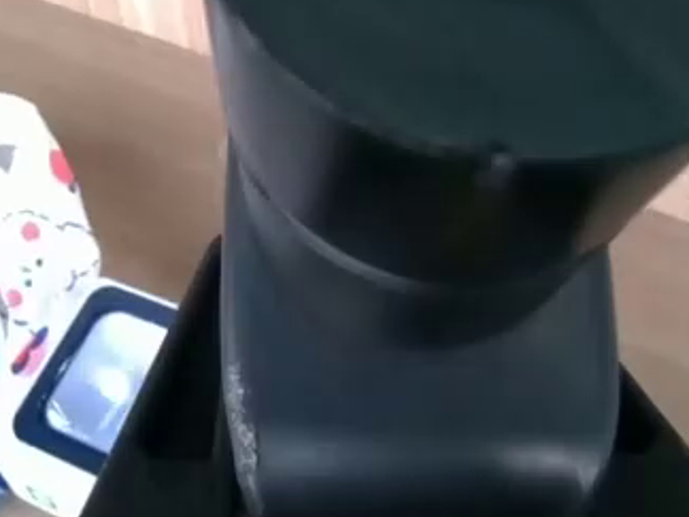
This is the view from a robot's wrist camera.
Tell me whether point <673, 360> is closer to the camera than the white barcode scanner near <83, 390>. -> No
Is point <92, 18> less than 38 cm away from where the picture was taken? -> No
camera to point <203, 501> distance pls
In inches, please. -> 3.0 in
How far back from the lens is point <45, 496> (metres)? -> 0.316 m
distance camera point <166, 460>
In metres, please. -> 0.079 m
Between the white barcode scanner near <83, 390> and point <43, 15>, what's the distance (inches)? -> 18.0 in
